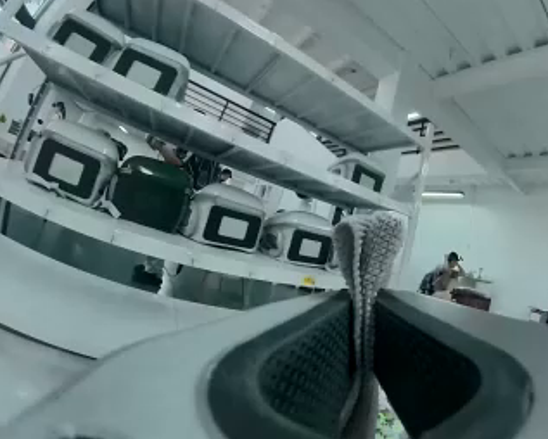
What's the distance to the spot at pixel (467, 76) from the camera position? 162.8 cm
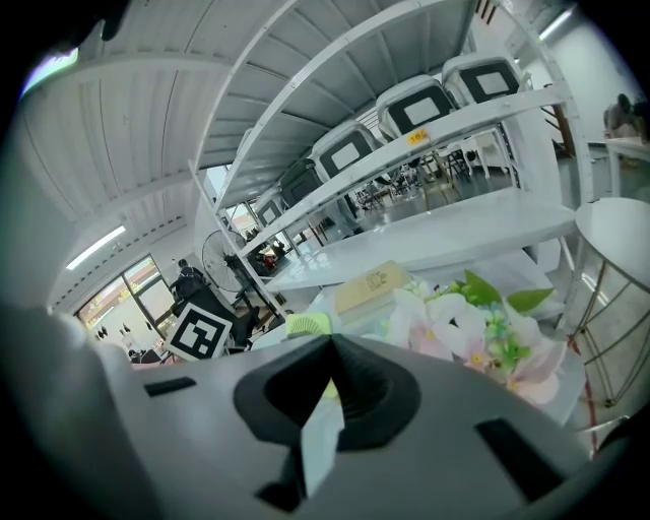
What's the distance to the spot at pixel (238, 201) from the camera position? 119.7 cm
